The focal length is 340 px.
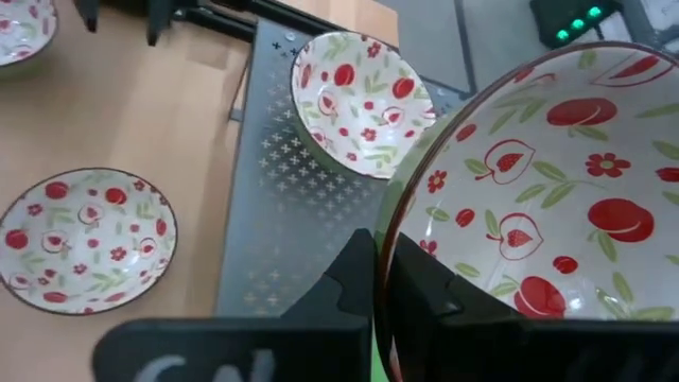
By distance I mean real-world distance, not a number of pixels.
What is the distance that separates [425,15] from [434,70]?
1.405 ft

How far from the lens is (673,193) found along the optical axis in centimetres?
12.9

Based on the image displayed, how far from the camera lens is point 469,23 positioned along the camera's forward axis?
91.09 inches

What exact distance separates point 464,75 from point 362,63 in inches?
79.93

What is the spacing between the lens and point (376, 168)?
276 millimetres

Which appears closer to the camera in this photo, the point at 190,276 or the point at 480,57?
the point at 190,276

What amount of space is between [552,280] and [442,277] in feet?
0.336

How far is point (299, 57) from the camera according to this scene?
23.3cm

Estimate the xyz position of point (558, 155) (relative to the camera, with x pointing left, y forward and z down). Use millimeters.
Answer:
(-85, 132, -14)

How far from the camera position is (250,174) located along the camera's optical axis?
251 millimetres

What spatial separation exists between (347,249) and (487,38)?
2.706 m

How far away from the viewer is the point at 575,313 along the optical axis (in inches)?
5.52

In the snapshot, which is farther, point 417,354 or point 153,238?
point 153,238

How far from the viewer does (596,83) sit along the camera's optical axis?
111 mm

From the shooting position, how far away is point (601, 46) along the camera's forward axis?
0.322 ft

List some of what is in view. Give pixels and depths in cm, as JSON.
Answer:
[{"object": "speckled mini bowl", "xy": [530, 191], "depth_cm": 13.8}]

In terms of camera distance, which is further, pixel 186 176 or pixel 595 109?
pixel 186 176

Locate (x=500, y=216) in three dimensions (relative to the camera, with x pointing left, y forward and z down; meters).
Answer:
(-0.066, 0.139, 0.011)
